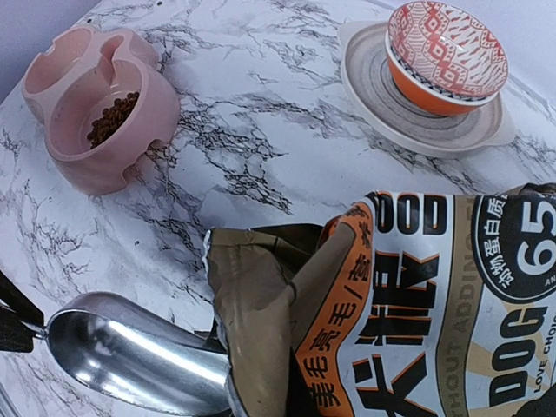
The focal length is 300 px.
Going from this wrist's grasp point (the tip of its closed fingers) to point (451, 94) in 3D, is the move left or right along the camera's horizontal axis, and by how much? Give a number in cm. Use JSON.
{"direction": "right", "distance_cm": 14.4}

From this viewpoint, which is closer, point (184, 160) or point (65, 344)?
point (65, 344)

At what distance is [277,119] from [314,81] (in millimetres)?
63

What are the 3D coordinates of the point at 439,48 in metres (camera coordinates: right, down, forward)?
(0.175, -0.164, 0.248)

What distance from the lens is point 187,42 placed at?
343 millimetres

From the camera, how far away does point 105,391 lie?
123 millimetres

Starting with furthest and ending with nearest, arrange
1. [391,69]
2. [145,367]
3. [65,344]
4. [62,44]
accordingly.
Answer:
1. [62,44]
2. [391,69]
3. [145,367]
4. [65,344]

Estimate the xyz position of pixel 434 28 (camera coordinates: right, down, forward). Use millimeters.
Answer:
(168, -182, 237)

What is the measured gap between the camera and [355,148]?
26.9cm

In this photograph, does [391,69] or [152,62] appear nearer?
[391,69]

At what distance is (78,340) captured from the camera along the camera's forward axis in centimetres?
12.1

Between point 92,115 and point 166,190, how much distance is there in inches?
5.97

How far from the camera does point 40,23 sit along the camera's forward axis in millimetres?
382

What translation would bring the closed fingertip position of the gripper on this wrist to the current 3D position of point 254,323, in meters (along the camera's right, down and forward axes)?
(-0.005, -0.020, -0.016)

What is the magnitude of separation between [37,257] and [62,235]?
4.7 centimetres

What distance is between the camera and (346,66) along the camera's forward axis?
274 millimetres

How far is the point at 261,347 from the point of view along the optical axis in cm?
7.2

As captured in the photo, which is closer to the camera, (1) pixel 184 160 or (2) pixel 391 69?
(2) pixel 391 69

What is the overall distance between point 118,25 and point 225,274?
0.481 meters

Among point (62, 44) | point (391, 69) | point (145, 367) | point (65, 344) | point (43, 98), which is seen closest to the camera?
point (65, 344)

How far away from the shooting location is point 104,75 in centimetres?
29.4

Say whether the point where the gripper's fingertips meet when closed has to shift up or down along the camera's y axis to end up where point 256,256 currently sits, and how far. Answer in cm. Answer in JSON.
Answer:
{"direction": "up", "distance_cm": 3.2}

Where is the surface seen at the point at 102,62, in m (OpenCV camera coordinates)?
(-0.200, -0.171, 0.290)

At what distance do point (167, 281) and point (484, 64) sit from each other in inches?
14.31

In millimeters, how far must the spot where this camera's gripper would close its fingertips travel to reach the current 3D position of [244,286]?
27

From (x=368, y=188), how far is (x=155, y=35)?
0.354 meters

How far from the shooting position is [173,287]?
24.4cm
